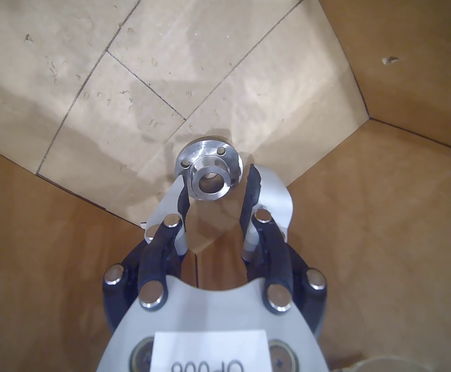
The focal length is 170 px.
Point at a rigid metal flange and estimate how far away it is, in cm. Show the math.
Location: (210, 164)
Endpoints: (191, 142), (227, 193)
Size in pixels = √((227 - 191)² + (193 - 142)²) = 62 px
Real size ≈ 4.7 cm
Depth = focal length · real size / size in pixels = 170 · 4.7 / 62 = 12.9 cm
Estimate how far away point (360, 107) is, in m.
0.13
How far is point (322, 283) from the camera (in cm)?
6.4
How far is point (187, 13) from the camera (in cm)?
9.0
